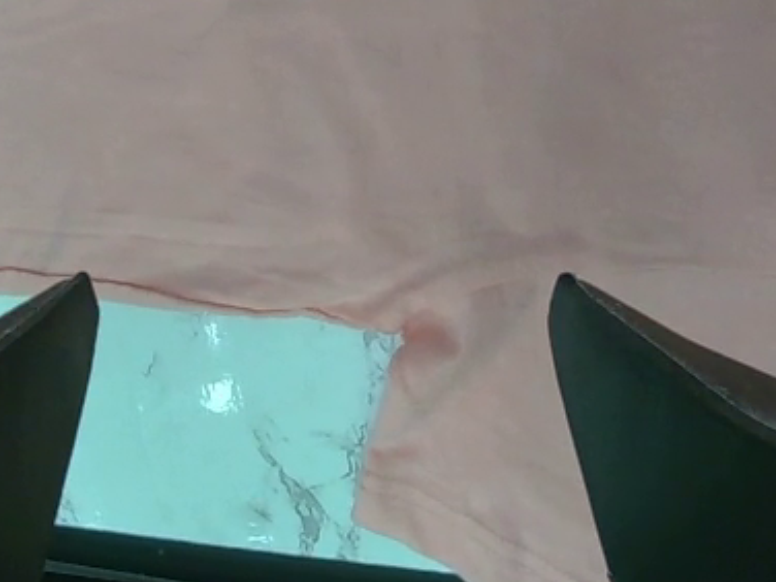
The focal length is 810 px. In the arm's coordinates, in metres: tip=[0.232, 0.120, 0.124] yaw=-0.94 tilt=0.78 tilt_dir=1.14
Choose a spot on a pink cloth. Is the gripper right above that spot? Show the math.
Pink cloth: at (360, 7)
Spot straight below the gripper: (480, 186)
Error right in the image ≈ -0.040 m
Error up in the image ≈ 0.054 m
Image right, in the arm's axes = (cos(yaw), sin(yaw)) = (cos(-0.94), sin(-0.94)) = (0.590, -0.808)
Image up, in the arm's axes = (-sin(yaw), cos(yaw)) = (0.808, 0.590)
Move = error right * image right + error up * image up = -0.040 * (0.590, -0.808) + 0.054 * (0.808, 0.590) = (0.020, 0.064) m
Target = tip + move = (0.232, 0.120) + (0.020, 0.064) = (0.252, 0.184) m
Length of the move = sqrt(0.020^2 + 0.064^2) = 0.067 m
Lined up (within 0.02 m)? 0.067 >= 0.02, so no
